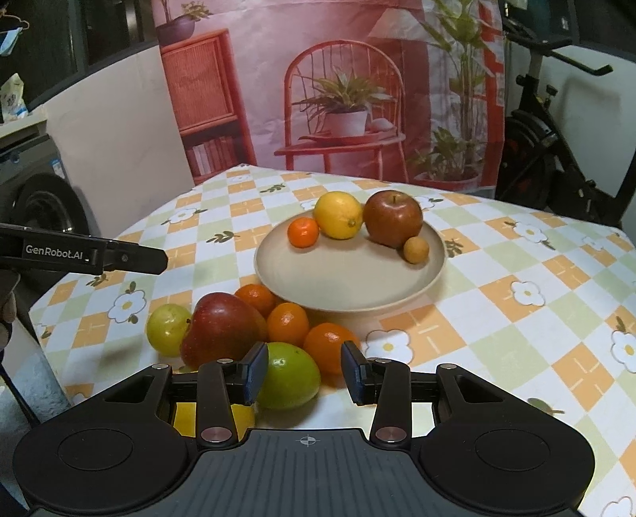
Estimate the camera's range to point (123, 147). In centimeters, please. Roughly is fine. 100 cm
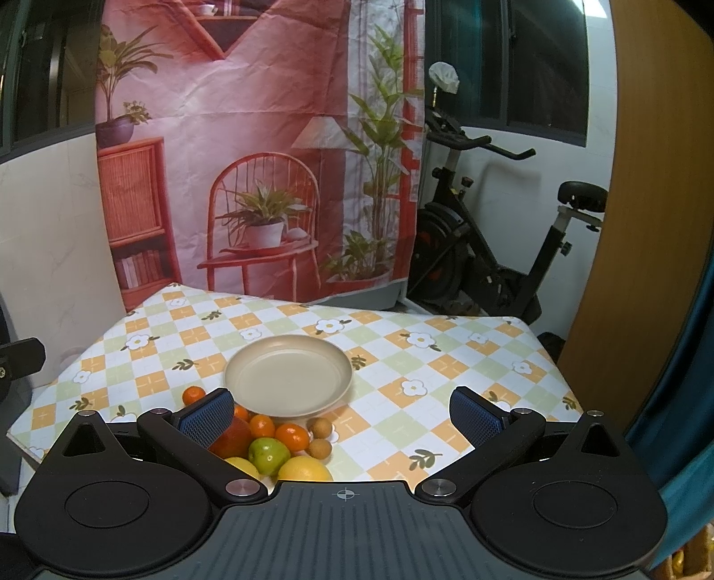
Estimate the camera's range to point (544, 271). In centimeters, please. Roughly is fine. 109 cm
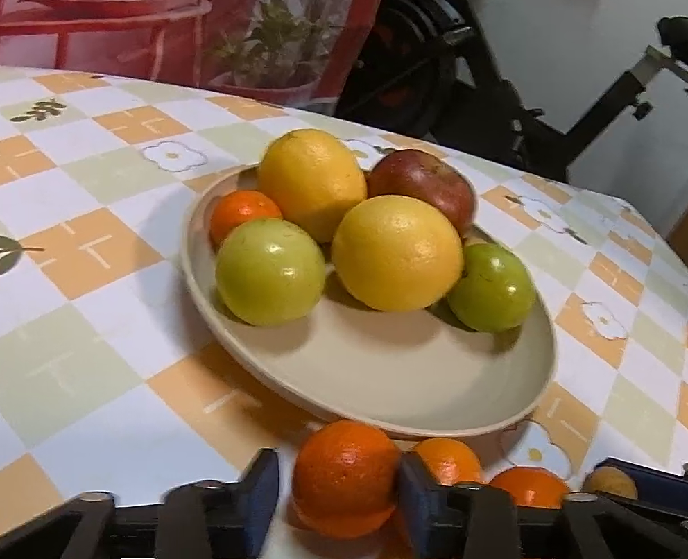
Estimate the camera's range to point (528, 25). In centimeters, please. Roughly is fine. 133 cm
